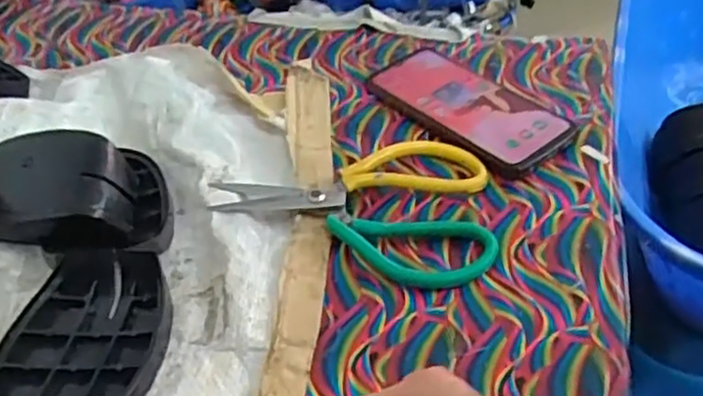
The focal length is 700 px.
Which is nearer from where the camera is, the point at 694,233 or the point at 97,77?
the point at 97,77

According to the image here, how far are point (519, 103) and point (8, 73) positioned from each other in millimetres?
427

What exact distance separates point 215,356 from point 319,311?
6.6cm

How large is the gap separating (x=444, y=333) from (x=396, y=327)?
28mm

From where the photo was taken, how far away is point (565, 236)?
0.459m

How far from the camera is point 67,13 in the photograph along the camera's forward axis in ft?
2.320

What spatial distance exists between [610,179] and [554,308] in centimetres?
13.3

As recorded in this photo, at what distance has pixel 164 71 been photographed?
55.5 centimetres

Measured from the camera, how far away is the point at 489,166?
1.644 ft

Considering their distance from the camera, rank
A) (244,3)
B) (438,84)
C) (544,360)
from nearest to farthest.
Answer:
1. (544,360)
2. (438,84)
3. (244,3)

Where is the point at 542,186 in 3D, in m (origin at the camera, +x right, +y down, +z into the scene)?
(0.135, -0.008, 0.498)

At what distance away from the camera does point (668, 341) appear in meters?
0.655

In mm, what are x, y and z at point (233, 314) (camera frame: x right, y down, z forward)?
(-69, 68, 411)

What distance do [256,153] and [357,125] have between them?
8.9cm

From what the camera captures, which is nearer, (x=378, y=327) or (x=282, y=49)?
(x=378, y=327)

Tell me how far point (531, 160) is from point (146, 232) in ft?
0.889

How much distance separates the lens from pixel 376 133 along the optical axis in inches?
21.55

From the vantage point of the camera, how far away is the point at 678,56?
0.978m

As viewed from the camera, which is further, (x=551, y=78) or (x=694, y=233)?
(x=694, y=233)

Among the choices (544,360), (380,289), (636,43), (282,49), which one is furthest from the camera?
(636,43)

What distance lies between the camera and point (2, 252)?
0.452 metres

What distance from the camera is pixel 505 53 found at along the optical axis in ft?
2.047

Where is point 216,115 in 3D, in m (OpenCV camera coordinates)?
(-0.104, -0.063, 0.537)
